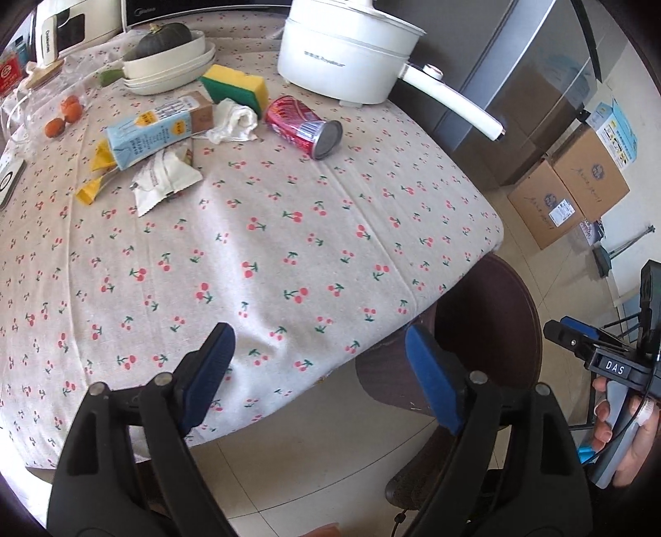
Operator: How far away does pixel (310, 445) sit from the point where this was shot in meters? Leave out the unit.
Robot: 0.401
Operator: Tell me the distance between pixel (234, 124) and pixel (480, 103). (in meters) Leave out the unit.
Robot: 0.460
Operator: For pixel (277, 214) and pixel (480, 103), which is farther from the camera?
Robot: pixel (480, 103)
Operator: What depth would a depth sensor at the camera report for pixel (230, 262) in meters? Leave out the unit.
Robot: 0.195
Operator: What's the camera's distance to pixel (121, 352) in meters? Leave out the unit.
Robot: 0.146
